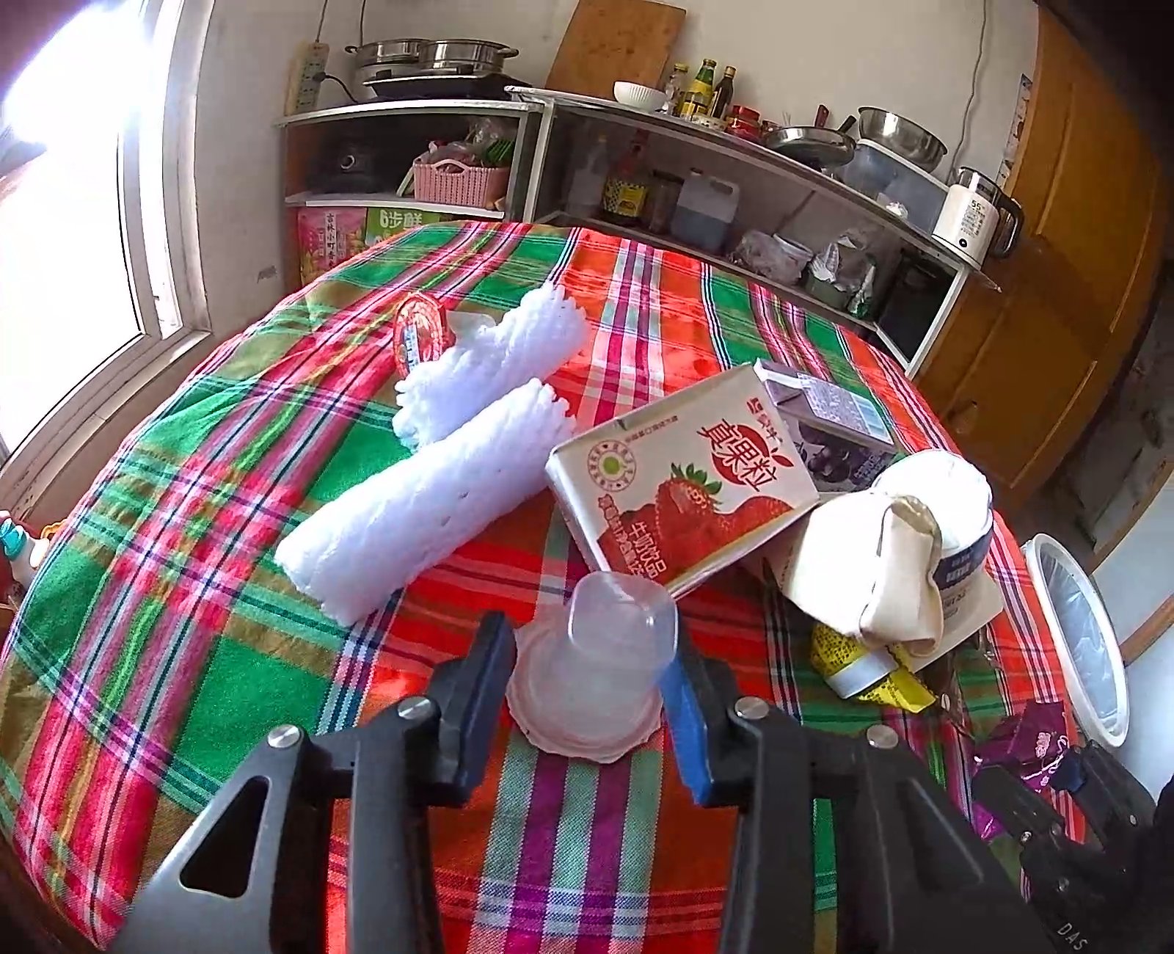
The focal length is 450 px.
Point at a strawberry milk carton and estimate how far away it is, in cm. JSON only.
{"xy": [683, 478], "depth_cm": 12.4}
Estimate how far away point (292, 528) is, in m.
0.136
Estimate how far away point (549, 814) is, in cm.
9.6
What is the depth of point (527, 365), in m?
0.186
